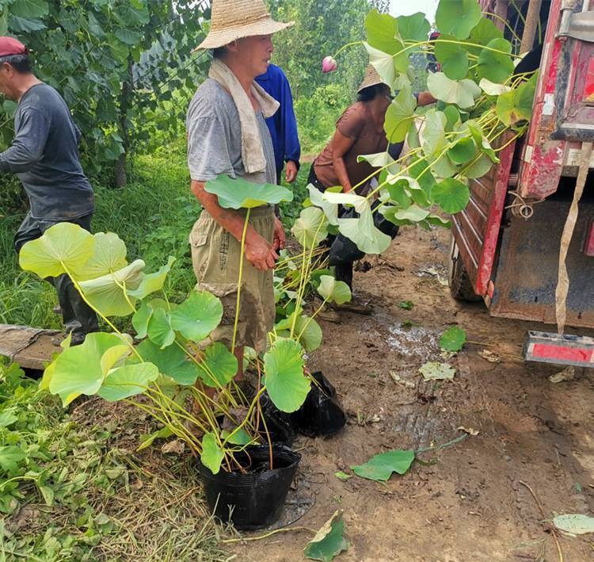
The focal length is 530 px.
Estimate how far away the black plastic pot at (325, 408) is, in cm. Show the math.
Edges: (321, 371), (321, 437)
Physical span ≈ 34.3 cm
Apparent span = 437 - 371 = 66 px
Distance from the camera = focal length · physical span / apparent span = 530 · 34.3 / 66 = 275.4 cm
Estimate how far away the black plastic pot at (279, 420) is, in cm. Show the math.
Edges: (259, 402), (296, 436)
Physical span ≈ 24.1 cm
Apparent span = √((296 - 259)² + (436 - 402)²) = 50 px
Distance from the camera = focal length · physical span / apparent span = 530 · 24.1 / 50 = 255.5 cm
